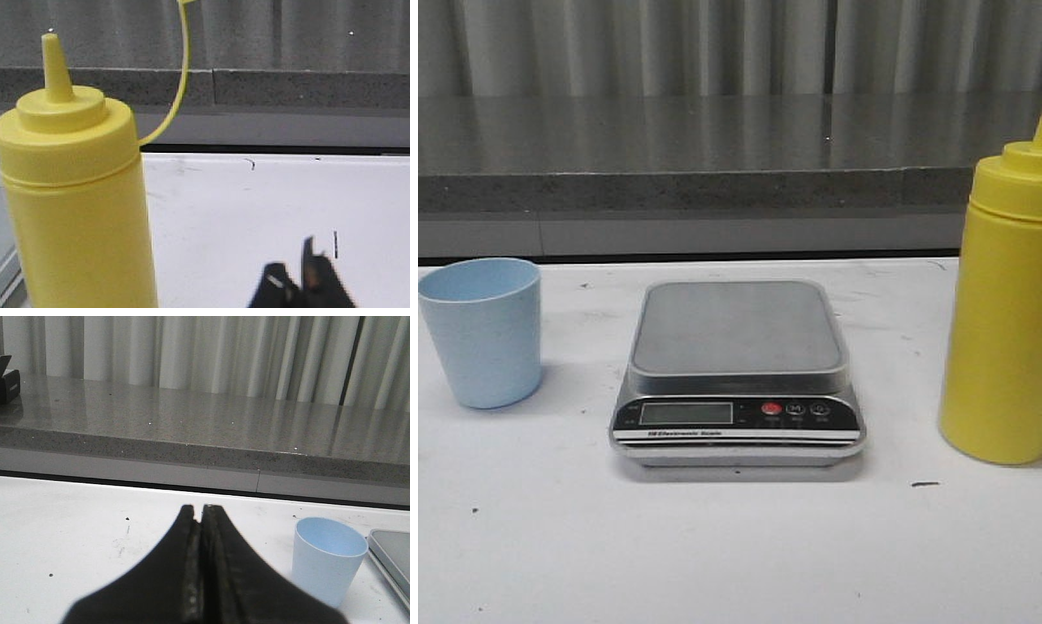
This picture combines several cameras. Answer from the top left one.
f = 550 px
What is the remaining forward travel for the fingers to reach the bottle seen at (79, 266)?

12.3 centimetres

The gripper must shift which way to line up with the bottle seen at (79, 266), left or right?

left

